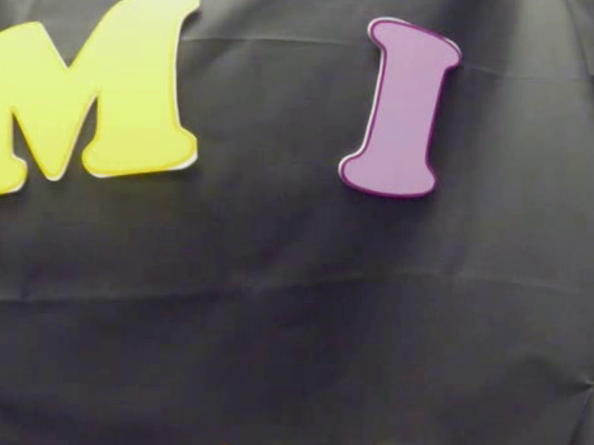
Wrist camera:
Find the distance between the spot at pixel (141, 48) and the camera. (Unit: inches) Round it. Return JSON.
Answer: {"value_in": 17}
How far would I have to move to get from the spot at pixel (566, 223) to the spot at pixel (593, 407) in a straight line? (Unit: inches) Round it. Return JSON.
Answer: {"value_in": 12}
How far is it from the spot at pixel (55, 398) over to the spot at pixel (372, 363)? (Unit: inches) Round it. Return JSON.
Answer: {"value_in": 19}
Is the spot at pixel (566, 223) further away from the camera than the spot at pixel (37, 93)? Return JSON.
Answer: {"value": true}
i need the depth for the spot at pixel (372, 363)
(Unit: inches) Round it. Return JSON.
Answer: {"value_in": 21}
